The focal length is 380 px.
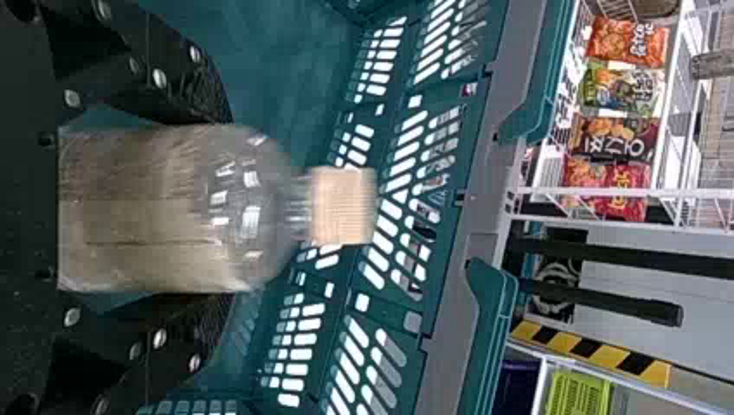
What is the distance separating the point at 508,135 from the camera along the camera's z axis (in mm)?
233

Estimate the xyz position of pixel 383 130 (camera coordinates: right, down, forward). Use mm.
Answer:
(10, -67, 335)

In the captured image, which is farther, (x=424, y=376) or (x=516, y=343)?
(x=516, y=343)

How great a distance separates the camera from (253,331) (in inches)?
14.31

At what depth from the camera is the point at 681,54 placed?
0.918 meters

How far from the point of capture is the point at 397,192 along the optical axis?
0.970 ft

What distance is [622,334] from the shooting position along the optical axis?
1624 mm

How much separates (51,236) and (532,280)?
5.225 ft

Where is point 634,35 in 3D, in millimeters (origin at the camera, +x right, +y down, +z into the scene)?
(830, -541, 1180)

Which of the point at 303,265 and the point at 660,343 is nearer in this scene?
the point at 303,265

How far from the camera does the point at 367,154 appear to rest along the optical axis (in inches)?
13.47

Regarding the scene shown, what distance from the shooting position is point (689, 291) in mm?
1479

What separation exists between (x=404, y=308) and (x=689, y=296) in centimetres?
175.7

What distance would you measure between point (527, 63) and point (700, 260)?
0.982 metres

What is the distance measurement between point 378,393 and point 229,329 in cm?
17.1

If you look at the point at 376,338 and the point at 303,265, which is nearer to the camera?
the point at 376,338

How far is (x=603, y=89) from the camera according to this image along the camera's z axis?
1167 mm

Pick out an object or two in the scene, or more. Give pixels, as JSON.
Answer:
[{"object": "clear bottle", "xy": [163, 208]}]
